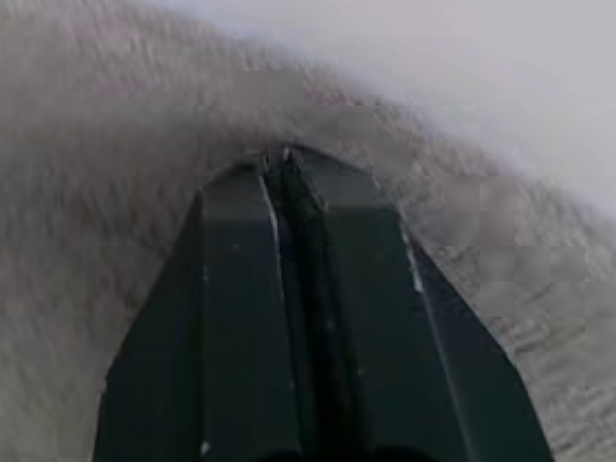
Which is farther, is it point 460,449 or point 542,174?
point 542,174

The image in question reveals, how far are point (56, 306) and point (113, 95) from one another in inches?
0.98

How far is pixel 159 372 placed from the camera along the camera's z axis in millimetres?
66

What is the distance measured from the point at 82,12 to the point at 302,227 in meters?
0.042

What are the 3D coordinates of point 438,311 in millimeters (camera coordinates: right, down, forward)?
(10, 6, 72)

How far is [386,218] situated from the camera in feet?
0.248

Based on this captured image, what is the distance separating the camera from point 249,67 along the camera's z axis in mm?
101

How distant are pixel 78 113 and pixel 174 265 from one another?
0.032 meters

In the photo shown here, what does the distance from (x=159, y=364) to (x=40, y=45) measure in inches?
1.95

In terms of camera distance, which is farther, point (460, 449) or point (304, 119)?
point (304, 119)

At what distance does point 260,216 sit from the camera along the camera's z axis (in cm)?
7.7

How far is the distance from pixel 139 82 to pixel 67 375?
34 millimetres

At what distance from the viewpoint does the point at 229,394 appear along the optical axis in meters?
0.062

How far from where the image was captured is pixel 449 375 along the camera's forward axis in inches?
2.63

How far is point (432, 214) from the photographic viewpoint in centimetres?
9.8

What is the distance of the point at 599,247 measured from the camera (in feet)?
0.316

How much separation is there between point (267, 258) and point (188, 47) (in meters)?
0.038

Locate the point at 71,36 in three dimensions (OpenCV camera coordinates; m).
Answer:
(-0.028, -0.023, 0.099)

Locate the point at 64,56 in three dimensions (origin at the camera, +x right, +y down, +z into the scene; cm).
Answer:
(-2.8, -2.0, 9.8)

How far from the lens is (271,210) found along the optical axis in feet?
0.259
